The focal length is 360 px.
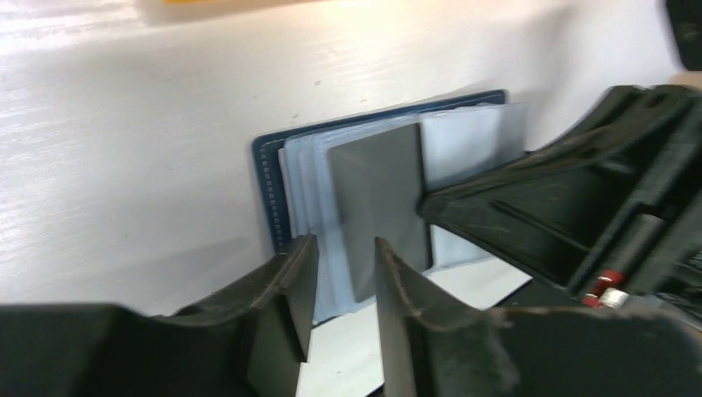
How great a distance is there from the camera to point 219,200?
0.480 feet

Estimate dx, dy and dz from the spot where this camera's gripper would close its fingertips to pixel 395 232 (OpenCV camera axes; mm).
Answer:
(26, 0, 43)

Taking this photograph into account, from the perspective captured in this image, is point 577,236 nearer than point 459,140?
Yes

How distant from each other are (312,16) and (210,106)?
55mm

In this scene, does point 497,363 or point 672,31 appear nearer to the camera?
point 497,363

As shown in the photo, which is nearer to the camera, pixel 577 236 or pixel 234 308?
pixel 234 308

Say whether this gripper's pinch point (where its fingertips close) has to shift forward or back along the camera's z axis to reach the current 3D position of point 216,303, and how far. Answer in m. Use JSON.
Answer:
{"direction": "back", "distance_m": 0.071}

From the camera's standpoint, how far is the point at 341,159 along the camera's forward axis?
0.161 metres

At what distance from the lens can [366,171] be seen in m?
0.170

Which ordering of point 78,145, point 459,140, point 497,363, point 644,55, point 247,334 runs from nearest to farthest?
1. point 497,363
2. point 247,334
3. point 78,145
4. point 459,140
5. point 644,55

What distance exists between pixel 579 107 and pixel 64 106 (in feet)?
1.057

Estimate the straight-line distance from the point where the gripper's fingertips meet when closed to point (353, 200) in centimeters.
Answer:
2.8

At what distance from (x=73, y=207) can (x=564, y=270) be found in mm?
206

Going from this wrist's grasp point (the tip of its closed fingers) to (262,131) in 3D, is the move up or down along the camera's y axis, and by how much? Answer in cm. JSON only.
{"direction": "up", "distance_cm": 4.6}

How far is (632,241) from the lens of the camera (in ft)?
0.510

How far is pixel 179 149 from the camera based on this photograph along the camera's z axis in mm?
132

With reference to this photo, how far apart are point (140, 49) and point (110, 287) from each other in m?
0.086

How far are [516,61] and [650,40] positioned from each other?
195 mm

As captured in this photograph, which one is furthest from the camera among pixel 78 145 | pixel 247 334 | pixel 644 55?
pixel 644 55

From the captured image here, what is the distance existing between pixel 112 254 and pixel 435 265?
0.164 meters

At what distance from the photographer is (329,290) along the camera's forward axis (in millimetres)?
180

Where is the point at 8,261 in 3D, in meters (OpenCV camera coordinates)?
(-0.112, 0.019, 0.114)

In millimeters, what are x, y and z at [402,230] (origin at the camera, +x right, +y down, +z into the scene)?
(25, 15, 195)

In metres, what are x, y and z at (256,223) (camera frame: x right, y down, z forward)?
(-0.044, 0.009, 0.159)

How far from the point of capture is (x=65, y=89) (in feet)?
0.358

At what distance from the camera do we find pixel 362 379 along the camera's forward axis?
236mm

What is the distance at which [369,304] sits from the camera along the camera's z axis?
0.200m
